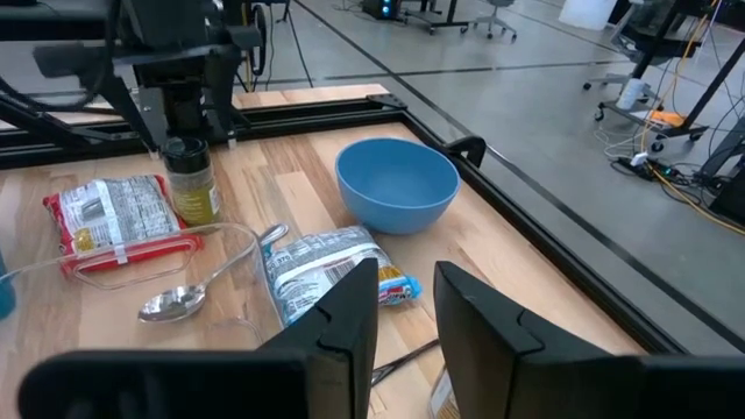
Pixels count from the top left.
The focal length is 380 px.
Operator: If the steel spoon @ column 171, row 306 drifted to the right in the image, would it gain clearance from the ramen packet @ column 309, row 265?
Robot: no
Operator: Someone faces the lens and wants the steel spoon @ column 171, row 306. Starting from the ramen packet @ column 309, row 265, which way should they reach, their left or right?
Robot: right
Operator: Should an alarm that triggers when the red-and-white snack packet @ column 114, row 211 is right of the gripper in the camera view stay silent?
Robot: yes
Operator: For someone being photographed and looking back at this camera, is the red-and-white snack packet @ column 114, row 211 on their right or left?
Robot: right
